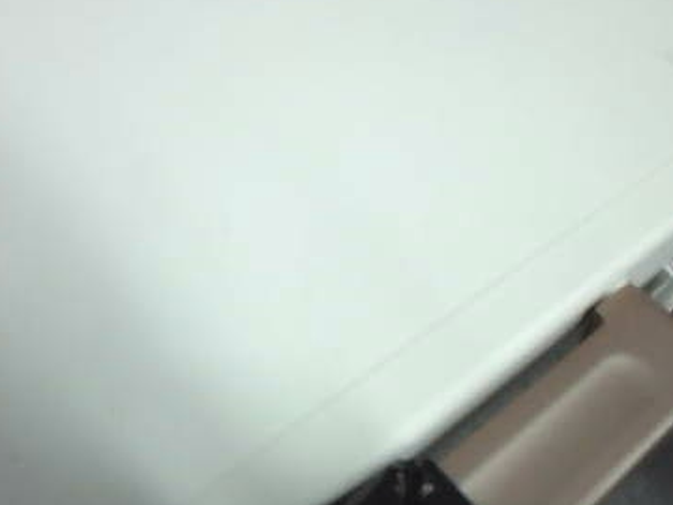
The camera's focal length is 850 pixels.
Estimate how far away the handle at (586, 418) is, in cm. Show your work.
Real size ≈ 2.2 cm
Opposite edges: (543, 375), (632, 464)
Size in pixels = √((632 − 543)² + (464 − 375)²) = 126 px
Distance = focal length × real size ÷ size in pixels = 850 × 2.2 ÷ 126 = 14.8 cm
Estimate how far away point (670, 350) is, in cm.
16.8
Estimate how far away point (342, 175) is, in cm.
16.0
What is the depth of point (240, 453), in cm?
13.1
